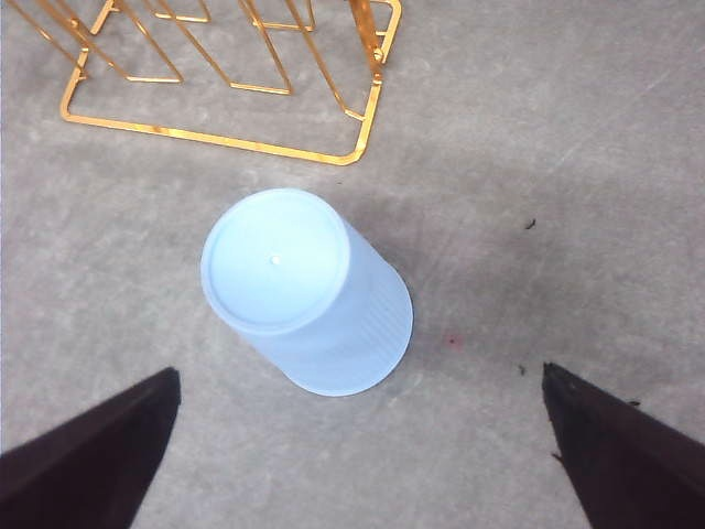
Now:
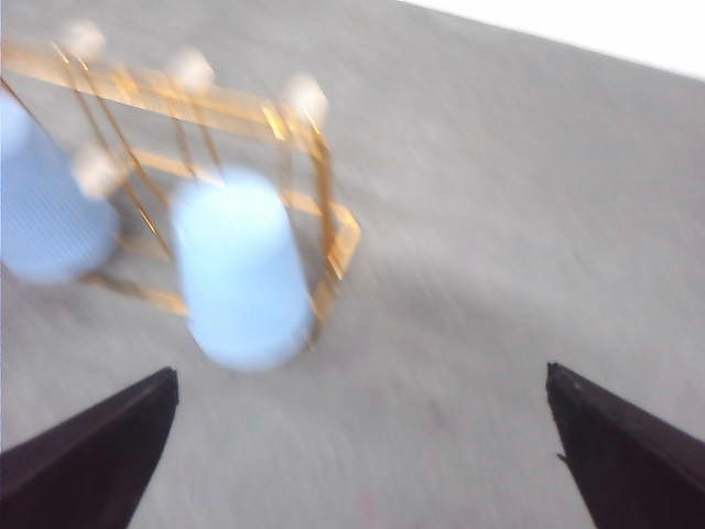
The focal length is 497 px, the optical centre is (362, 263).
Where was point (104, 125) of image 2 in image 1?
out of view
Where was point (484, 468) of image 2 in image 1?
[599, 288]
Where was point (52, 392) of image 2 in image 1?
[90, 255]
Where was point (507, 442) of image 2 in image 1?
[630, 254]
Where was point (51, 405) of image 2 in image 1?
[91, 267]
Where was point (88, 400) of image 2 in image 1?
[128, 258]
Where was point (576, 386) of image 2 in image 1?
on the gripper
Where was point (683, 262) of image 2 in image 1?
out of view
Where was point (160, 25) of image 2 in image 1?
out of view
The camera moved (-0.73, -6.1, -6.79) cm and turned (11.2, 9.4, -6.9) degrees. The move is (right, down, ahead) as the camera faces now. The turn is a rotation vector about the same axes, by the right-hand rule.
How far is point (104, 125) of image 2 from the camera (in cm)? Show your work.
In image 1: out of view, so can't triangulate
Estimated depth ~ 47.9 cm
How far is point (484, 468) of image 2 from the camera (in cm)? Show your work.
In image 1: (599, 288)
Lens distortion: small
With the camera's turn undone = (599, 288) rotated by (-11.2, -9.4, 6.9) degrees = (501, 406)
Parallax in y = 406 - 468 = -62 px
Pixels from centre = 406 - 263 = 143 px
Depth = (focal length * move down - pixels from centre * move ahead) / parallax = (497 * (-6.1) - 143 * (-6.79)) / (-62) = (-3031.7 - (-970.97)) / (-62) = -2060.73 / (-62) = 33.2 cm
